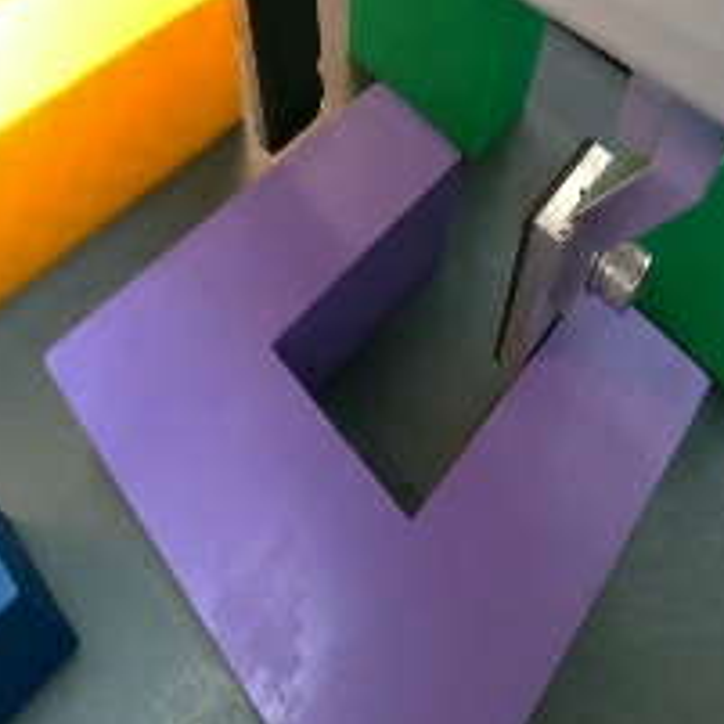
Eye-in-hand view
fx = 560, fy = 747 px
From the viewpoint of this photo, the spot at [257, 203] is 13.3 centimetres away.
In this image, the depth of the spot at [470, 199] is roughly 17.9 centimetres.
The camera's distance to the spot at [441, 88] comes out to 18.1 centimetres.
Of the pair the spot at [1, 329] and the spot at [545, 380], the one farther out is the spot at [1, 329].
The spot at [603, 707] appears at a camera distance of 12.0 centimetres.
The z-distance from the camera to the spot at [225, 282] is 12.3 centimetres.
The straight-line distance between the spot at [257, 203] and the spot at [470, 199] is 7.6 centimetres.
